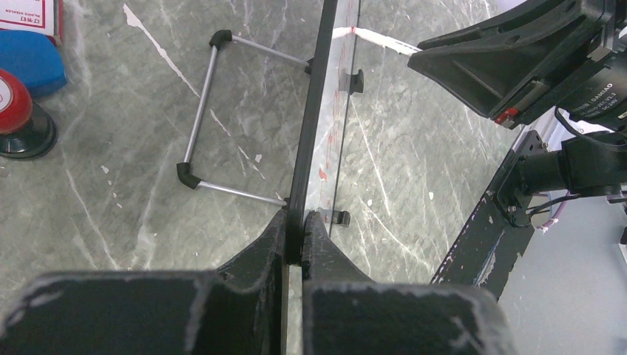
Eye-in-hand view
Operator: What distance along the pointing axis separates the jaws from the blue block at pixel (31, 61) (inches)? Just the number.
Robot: 4.7
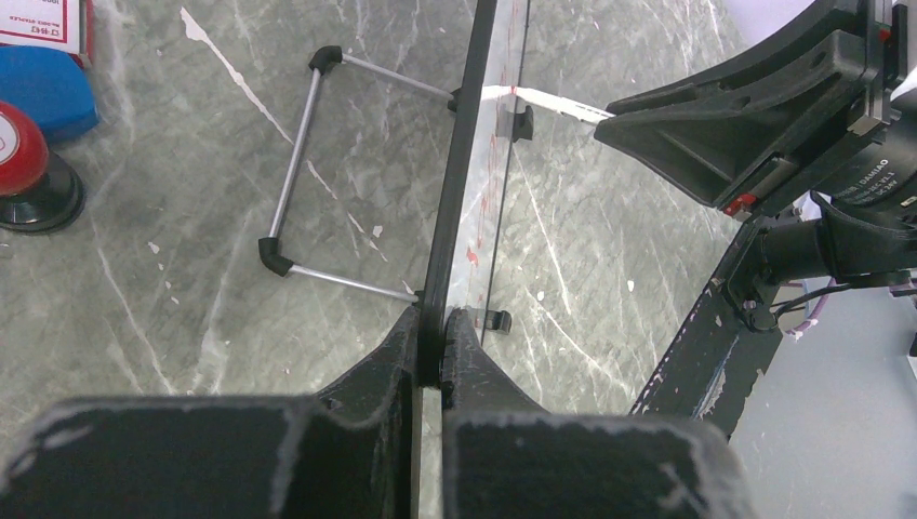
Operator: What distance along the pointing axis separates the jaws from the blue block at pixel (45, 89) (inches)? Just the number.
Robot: 4.8
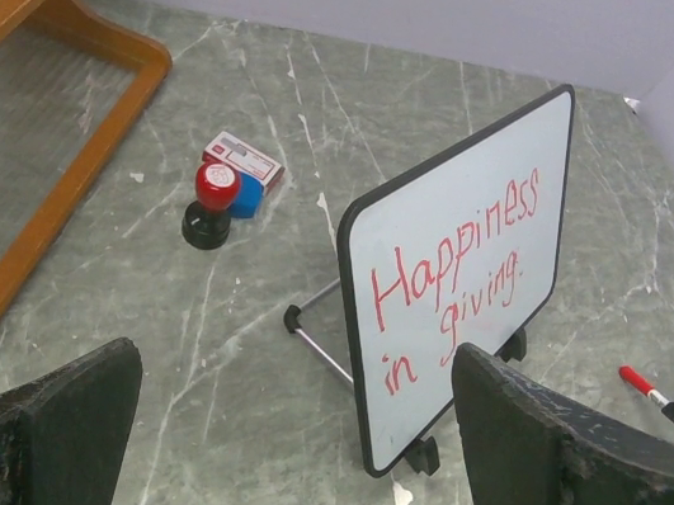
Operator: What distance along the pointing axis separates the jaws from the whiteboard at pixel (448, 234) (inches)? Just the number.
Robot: 6.9
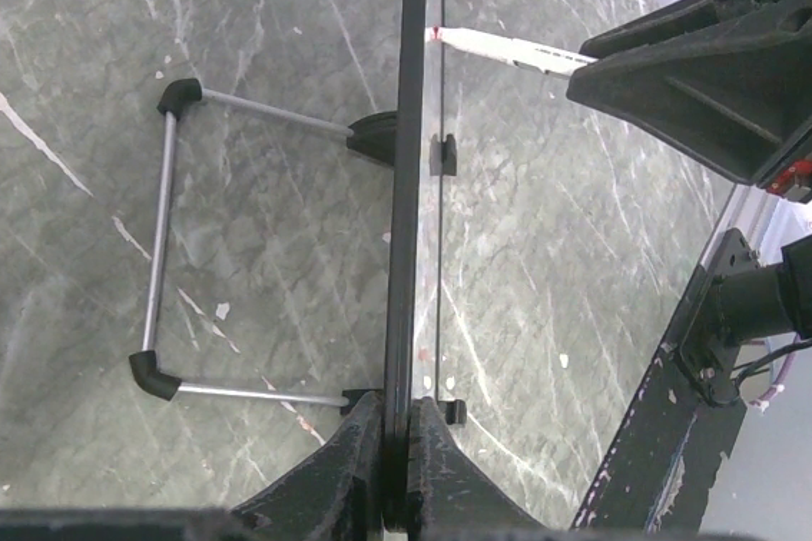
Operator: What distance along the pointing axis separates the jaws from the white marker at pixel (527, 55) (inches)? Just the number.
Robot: 6.1
